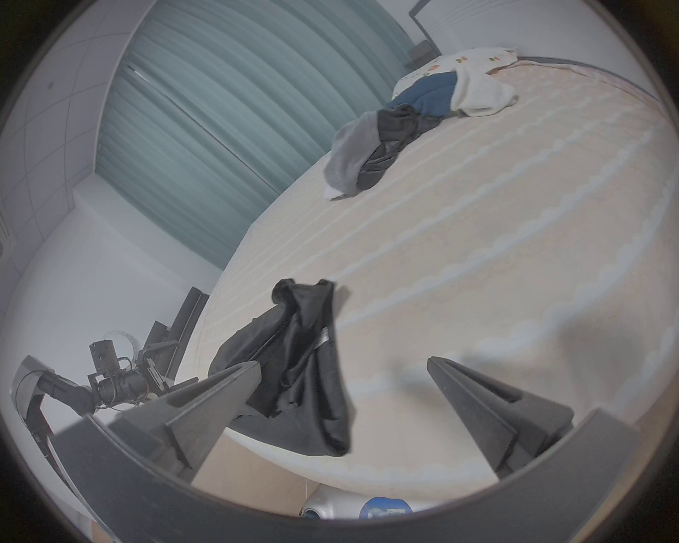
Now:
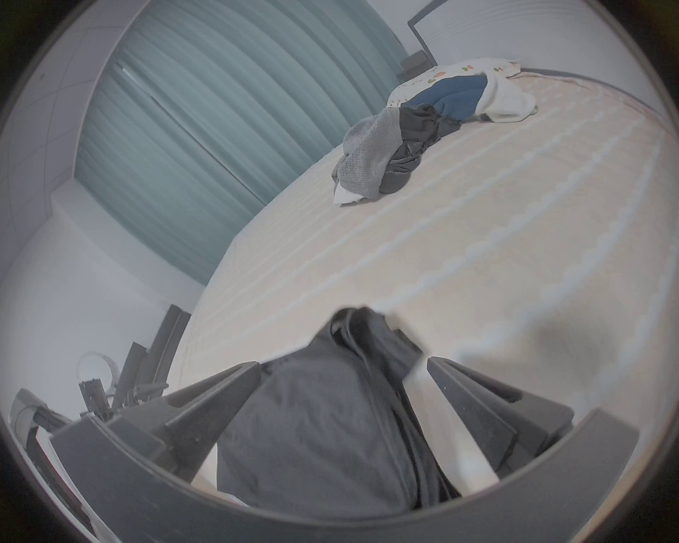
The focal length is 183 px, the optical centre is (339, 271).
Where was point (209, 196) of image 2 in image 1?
[226, 186]
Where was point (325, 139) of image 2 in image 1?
[334, 130]
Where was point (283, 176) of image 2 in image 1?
[295, 167]
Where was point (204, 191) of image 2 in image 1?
[222, 182]
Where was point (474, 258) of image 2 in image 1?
[401, 243]
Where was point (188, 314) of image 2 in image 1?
[207, 296]
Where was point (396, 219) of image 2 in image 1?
[362, 212]
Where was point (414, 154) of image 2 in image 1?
[391, 153]
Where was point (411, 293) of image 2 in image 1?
[354, 269]
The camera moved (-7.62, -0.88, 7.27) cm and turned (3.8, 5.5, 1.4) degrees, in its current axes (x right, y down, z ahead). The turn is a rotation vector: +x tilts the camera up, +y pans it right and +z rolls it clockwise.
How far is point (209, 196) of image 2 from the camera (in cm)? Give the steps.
In image 1: (226, 186)
Lens distortion: too large to triangulate
Depth ~ 143.3 cm
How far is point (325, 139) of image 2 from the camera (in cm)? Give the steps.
In image 1: (334, 130)
Lens distortion: too large to triangulate
Depth ~ 123.7 cm
